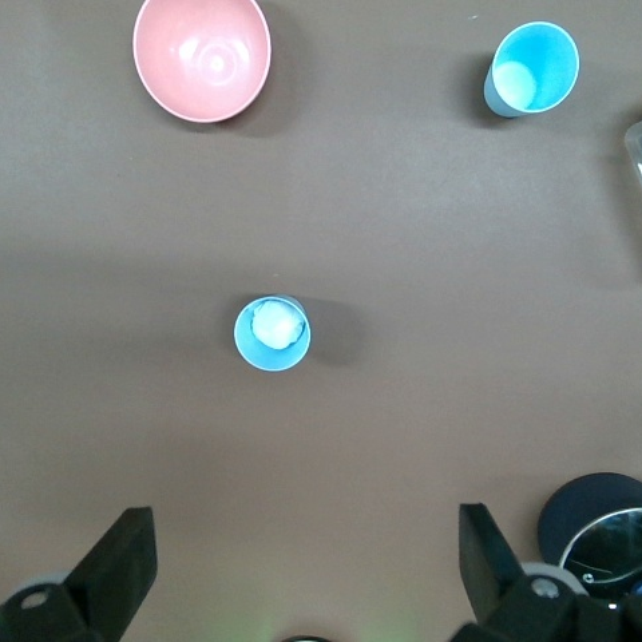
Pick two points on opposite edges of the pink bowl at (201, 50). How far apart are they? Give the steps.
Actual size ≈ 13.1 cm
Edges: (135, 61), (269, 61)
Apparent size = 269 − 135 = 134 px
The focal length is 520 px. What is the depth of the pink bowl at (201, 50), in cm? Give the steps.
Depth = focal length × actual size / apparent size = 520 × 13.1 / 134 = 50.8 cm
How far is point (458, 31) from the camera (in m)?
0.53
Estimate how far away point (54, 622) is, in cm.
9.6
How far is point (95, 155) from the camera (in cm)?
57.0
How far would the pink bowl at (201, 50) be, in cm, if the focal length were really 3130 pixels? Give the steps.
Depth = focal length × actual size / apparent size = 3130 × 13.1 / 134 = 306.0 cm
